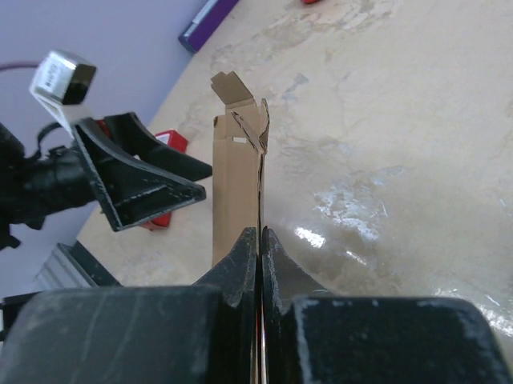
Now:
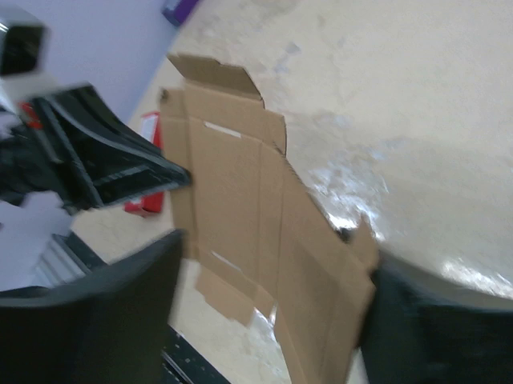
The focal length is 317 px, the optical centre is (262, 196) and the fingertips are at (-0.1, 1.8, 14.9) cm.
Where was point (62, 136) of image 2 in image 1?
[87, 158]
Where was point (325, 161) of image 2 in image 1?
[329, 184]
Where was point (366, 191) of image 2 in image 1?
[367, 214]
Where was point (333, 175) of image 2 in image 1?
[336, 198]
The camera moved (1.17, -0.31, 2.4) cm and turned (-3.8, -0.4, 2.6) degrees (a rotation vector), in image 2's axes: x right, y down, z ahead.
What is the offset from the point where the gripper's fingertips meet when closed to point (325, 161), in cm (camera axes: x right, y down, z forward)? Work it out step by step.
Same point in image 1: (329, 184)
Lens distortion: small
With the camera's turn undone = (329, 184) rotated by (3.8, 0.4, -2.6) degrees = (331, 160)
Parallax in x = 331 - 325 = 6 px, too small to triangulate
Depth by eye ≈ 39.5 cm
Right of the camera = (x - centre x) · depth / focal length = (325 - 262) · 39.5 / 317 = 7.9 cm
Down from the camera = (y - centre y) · depth / focal length = (161 - 196) · 39.5 / 317 = -4.4 cm
From the fingertips = (right, down, depth) - fingertips = (7.9, -4.4, 39.5) - (-0.1, 1.8, 14.9) = (8.0, -6.2, 24.6) cm
Between the fingers? no
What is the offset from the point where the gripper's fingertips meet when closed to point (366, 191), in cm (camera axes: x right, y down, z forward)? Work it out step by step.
Same point in image 1: (367, 214)
Lens distortion: small
With the camera's turn undone = (367, 214) rotated by (3.8, 0.4, -2.6) degrees = (370, 188)
Parallax in x = 370 - 366 = 4 px, too small to triangulate
Depth by eye ≈ 35.4 cm
Right of the camera = (x - centre x) · depth / focal length = (366 - 262) · 35.4 / 317 = 11.6 cm
Down from the camera = (y - centre y) · depth / focal length = (191 - 196) · 35.4 / 317 = -0.6 cm
From the fingertips = (right, down, depth) - fingertips = (11.6, -0.6, 35.4) - (-0.1, 1.8, 14.9) = (11.7, -2.4, 20.5) cm
Between the fingers? no
